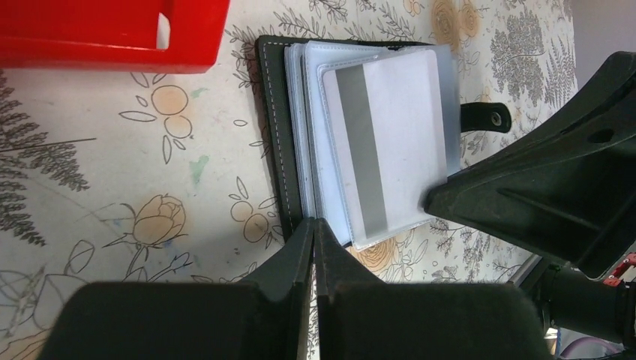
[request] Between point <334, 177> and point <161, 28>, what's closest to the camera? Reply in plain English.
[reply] When point <334, 177> and point <161, 28> are compared by distance to the camera, the closer is point <161, 28>.
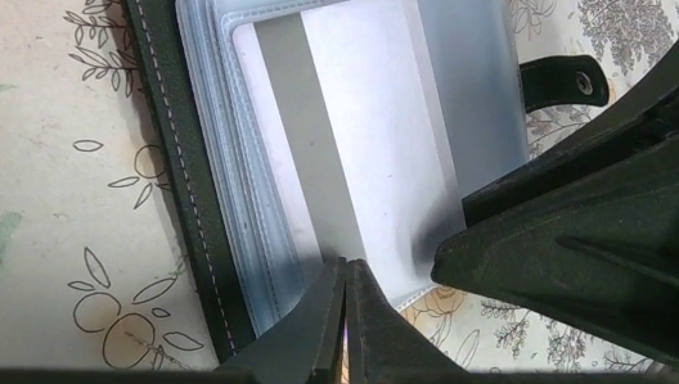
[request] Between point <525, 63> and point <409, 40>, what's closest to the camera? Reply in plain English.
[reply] When point <525, 63> and point <409, 40> are compared by distance to the camera, the closer is point <409, 40>.
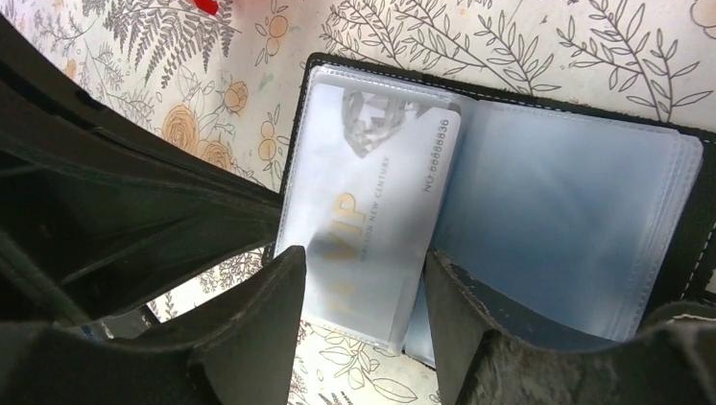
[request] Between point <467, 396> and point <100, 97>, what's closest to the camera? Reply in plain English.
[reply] When point <467, 396> and point <100, 97> are compared by distance to the camera, the closer is point <467, 396>.
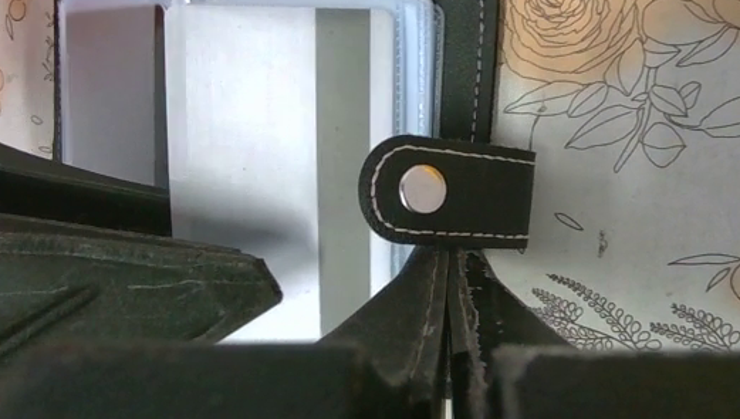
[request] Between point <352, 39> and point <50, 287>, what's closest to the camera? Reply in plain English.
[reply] When point <352, 39> and point <50, 287> are compared by distance to the camera, the closer is point <50, 287>.
